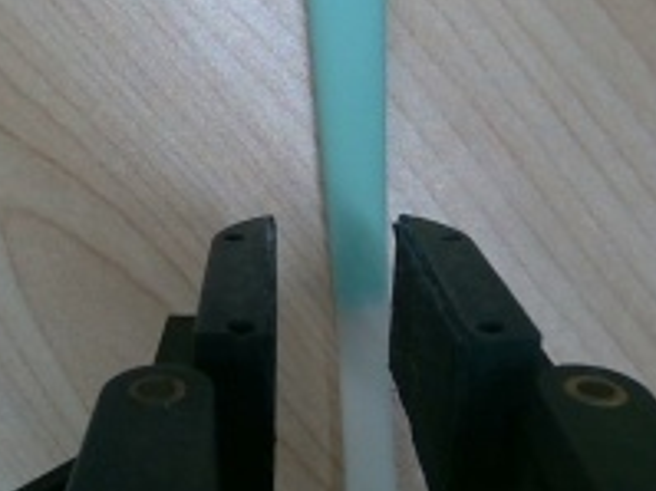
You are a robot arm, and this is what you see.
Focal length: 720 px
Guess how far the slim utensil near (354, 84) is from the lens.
12.6 centimeters
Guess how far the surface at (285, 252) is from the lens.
12.9 centimeters
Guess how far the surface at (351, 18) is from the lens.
12.5 centimeters
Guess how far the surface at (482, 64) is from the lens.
13.1 centimeters
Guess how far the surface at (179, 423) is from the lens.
6.4 centimeters
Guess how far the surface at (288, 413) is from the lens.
13.0 centimeters
